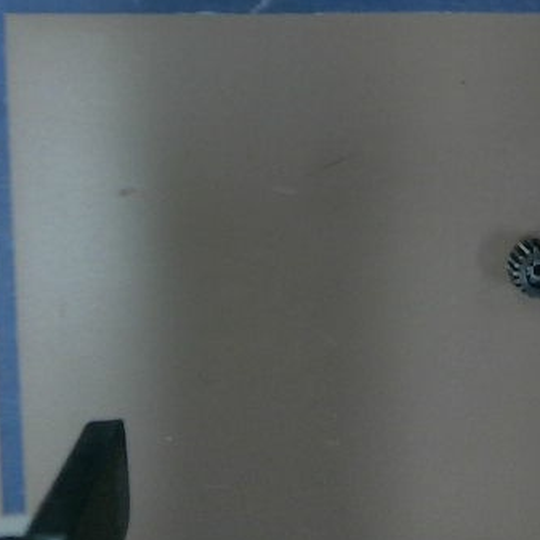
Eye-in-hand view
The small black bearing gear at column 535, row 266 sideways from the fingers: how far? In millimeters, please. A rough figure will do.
85 to the right
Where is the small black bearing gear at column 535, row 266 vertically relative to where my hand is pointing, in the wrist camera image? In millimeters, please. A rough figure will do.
3 up
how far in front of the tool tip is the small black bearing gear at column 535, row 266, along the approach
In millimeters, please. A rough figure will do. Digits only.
135
